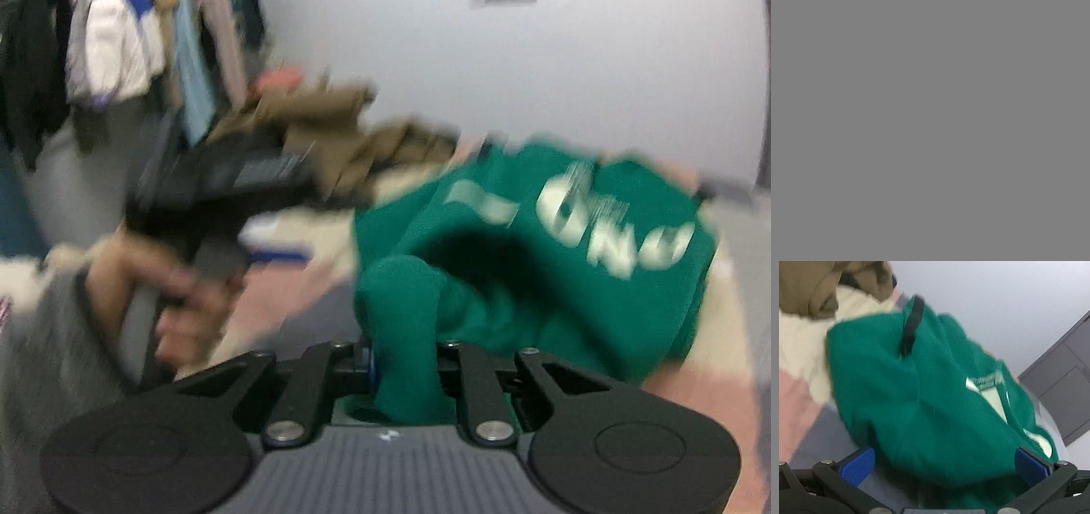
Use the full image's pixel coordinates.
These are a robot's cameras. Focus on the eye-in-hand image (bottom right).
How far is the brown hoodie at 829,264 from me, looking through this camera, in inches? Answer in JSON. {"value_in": 13.4}
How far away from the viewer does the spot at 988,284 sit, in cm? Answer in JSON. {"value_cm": 156.1}
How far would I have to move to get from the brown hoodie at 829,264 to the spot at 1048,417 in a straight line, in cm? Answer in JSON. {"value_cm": 96.6}
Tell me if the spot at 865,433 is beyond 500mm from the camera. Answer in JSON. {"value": false}
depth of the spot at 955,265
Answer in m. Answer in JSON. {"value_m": 1.468}
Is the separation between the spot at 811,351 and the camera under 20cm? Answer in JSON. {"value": false}
